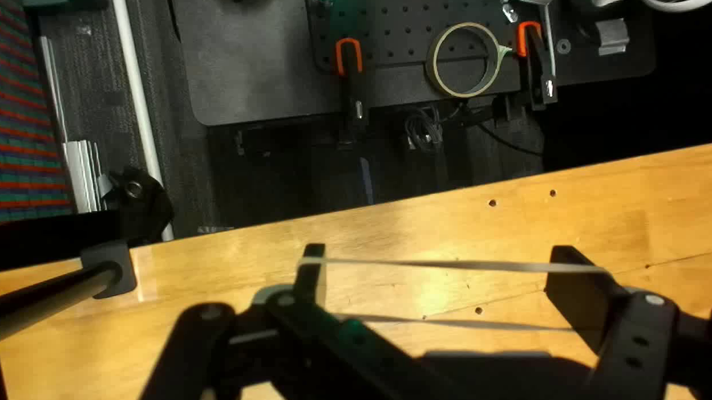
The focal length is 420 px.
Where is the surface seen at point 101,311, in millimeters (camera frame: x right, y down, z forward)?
(-278, 122, 460)

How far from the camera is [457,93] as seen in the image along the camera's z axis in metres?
0.55

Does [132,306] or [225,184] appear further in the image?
[225,184]

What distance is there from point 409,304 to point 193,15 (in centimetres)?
44.4

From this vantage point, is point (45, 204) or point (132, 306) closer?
point (132, 306)

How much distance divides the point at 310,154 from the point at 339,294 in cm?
92.3

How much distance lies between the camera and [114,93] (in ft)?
4.21

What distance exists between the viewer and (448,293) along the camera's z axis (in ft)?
1.69

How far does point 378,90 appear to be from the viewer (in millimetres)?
542

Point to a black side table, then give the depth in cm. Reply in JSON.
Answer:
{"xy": [237, 78], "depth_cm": 52.3}

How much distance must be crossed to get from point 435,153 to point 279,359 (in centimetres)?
135.2

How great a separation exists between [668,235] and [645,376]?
0.60 metres

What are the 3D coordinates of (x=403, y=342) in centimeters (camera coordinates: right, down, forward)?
(5.8, 17.3, 50.8)

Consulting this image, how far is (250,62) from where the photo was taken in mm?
525

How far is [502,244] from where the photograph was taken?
0.52m

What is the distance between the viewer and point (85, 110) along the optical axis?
1272 millimetres

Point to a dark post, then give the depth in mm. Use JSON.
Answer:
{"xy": [109, 269], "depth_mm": 432}

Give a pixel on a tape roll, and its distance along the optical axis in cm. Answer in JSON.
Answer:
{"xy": [432, 63], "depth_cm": 53.4}

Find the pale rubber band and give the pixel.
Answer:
(462, 265)

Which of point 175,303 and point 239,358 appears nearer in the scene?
point 239,358

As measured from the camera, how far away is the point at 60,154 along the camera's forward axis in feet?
3.99
